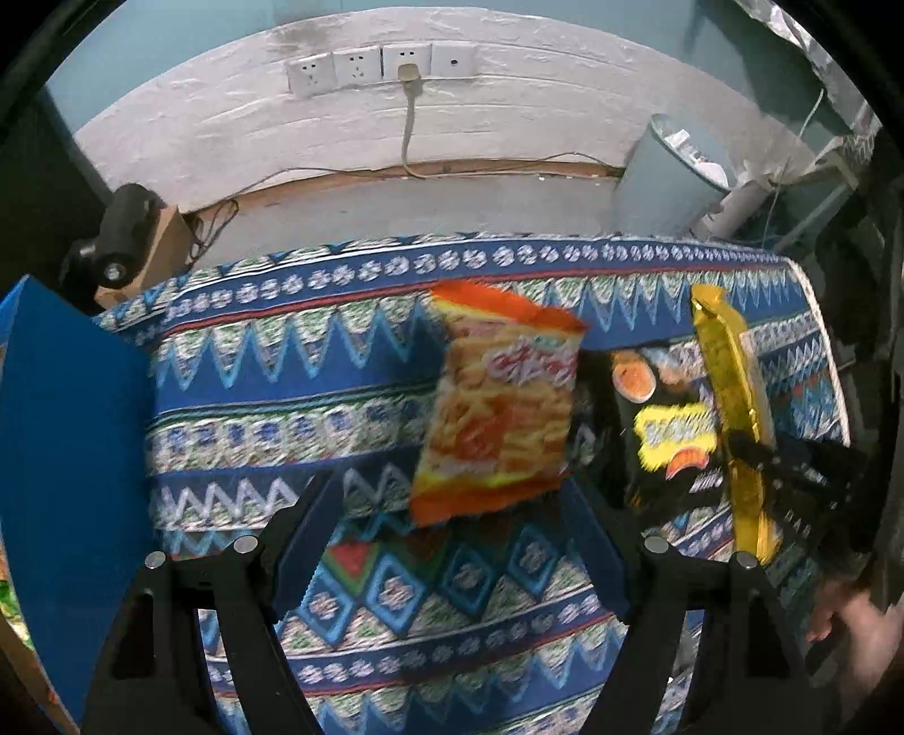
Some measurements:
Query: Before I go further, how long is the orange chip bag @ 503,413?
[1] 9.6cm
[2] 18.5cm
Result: 1
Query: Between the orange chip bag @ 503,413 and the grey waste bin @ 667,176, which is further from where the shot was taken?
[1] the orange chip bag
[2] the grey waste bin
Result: 2
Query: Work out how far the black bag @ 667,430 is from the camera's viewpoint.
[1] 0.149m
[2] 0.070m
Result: 1
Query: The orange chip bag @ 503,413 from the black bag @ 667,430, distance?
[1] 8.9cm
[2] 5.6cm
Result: 1
